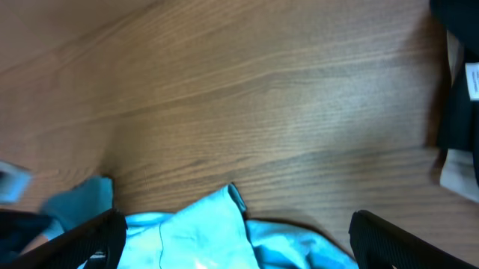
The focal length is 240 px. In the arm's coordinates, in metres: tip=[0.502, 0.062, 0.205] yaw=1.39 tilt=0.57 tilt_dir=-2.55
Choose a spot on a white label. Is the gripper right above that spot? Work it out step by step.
White label: at (471, 66)
Spot straight below the gripper: (311, 159)
Error right in the image ≈ 0.114 m
Error up in the image ≈ 0.079 m
Image right, in the arm's axes = (cos(yaw), sin(yaw)) = (cos(1.39), sin(1.39)) = (0.180, 0.984)
Image up, in the arm's axes = (-sin(yaw), cos(yaw)) = (-0.984, 0.180)
Move = error right × image right + error up × image up = 0.114 × (0.180, 0.984) + 0.079 × (-0.984, 0.180) = (-0.057, 0.126) m
New position = tip + move = (0.502, 0.062) + (-0.057, 0.126) = (0.445, 0.188) m
Distance to move = √((-0.057)² + 0.126²) = 0.138 m
Lined up (within 0.02 m)? 0.138 ≥ 0.02, so no
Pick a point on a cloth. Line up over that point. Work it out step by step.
Cloth: at (202, 237)
Spot straight below the gripper: (311, 159)
Error right in the image ≈ -0.140 m
Error up in the image ≈ -0.115 m
Image right, in the arm's axes = (cos(yaw), sin(yaw)) = (cos(1.39), sin(1.39)) = (0.180, 0.984)
Image up, in the arm's axes = (-sin(yaw), cos(yaw)) = (-0.984, 0.180)
Move = error right × image right + error up × image up = -0.140 × (0.180, 0.984) + (-0.115) × (-0.984, 0.180) = (0.088, -0.158) m
New position = tip + move = (0.502, 0.062) + (0.088, -0.158) = (0.590, -0.096) m
Distance to move = √(0.088² + (-0.158)²) = 0.181 m
Lined up before moving (within 0.02 m)? 0.181 ≥ 0.02, so no
